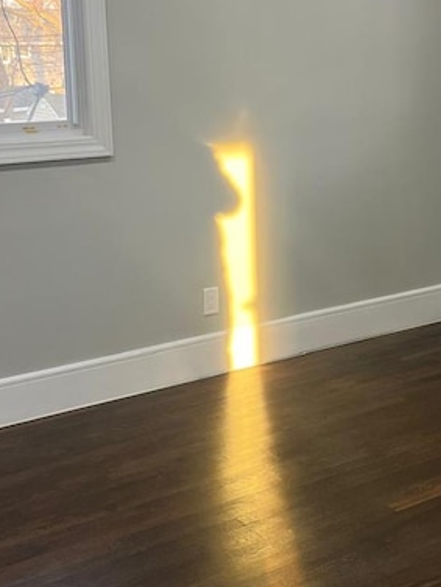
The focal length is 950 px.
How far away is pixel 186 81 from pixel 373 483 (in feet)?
6.27

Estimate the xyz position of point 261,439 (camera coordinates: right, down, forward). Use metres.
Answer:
(0.16, 0.56, 3.77)

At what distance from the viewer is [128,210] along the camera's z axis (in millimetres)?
4167

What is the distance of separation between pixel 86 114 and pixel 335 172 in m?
1.29

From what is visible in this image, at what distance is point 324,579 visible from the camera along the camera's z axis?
2.79m

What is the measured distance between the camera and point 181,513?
323 centimetres

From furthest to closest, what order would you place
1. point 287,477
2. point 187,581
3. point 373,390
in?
point 373,390 > point 287,477 > point 187,581

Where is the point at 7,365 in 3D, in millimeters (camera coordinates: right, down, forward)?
(-854, 283, 4028)

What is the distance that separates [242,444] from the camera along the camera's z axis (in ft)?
12.2

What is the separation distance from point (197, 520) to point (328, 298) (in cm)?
186

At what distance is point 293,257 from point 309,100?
0.76 metres

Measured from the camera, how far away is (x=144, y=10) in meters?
4.00

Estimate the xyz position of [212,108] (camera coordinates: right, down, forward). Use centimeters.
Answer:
(-3, -83, 425)

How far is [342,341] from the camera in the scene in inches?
191

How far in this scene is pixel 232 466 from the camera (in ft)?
11.6

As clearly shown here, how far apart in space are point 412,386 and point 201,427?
0.99m

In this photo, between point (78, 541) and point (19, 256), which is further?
point (19, 256)

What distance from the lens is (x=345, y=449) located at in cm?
364

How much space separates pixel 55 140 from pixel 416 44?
196 cm

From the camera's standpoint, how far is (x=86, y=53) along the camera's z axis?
12.9 feet

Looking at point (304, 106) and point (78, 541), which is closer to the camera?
point (78, 541)

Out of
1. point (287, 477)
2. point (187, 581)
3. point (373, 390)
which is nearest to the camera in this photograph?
point (187, 581)

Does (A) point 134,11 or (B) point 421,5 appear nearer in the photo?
(A) point 134,11
